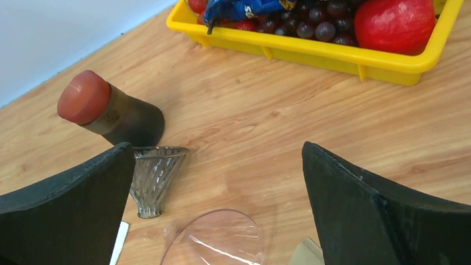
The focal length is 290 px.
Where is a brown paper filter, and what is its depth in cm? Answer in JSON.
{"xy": [304, 259], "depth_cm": 27.7}
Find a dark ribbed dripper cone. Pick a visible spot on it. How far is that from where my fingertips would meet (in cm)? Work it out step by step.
Where the fingertips would meet: pixel (206, 149), depth ≈ 14.9 cm
Dark ribbed dripper cone: pixel (155, 175), depth ≈ 34.8 cm
Ahead = object depth − fingertip depth = 34.8 − 14.9 = 19.9 cm
Right of the fingertips ≈ -7.0 cm
Down from the fingertips ≈ 5.7 cm
Total distance = √(ahead² + right² + down²) = √(19.9² + (-7.0)² + 5.7²) = 21.9 cm
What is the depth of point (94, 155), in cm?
50.6
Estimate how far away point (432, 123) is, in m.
0.274
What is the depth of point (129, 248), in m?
0.383
